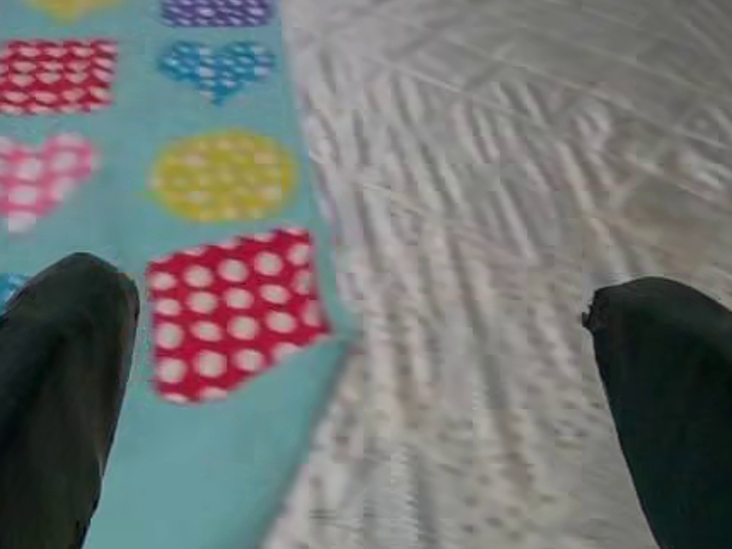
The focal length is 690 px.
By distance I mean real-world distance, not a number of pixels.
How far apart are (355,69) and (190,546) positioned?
545 millimetres

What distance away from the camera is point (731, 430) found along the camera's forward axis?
74 millimetres

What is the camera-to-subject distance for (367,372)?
496 mm

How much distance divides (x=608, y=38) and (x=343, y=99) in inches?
14.45

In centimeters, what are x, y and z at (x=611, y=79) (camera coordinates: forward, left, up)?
(80.6, -27.5, 22.0)

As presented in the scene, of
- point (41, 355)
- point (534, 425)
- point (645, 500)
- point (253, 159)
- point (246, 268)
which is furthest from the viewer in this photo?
point (253, 159)

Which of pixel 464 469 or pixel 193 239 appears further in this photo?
pixel 193 239

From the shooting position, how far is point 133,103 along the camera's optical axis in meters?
0.68

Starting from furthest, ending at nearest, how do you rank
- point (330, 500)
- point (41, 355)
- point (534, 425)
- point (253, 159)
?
point (253, 159) > point (534, 425) > point (330, 500) > point (41, 355)

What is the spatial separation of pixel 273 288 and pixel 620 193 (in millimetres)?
345

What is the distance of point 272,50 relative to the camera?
0.78m

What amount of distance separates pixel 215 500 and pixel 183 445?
0.143ft

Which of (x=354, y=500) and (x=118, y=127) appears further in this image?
(x=118, y=127)

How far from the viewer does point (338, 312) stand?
0.52 meters

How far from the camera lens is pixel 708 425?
7.8 centimetres

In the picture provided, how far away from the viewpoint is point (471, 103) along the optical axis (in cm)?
74.5

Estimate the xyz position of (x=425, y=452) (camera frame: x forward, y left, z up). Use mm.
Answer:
(459, -38, -116)

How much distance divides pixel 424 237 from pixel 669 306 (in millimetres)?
506

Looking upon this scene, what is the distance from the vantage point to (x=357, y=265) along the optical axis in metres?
0.57

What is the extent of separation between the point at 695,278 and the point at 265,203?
364mm

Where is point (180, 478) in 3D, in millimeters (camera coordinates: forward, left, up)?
(415, 113, -124)

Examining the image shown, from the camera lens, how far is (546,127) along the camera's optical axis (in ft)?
2.39

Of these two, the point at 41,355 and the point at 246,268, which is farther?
the point at 246,268
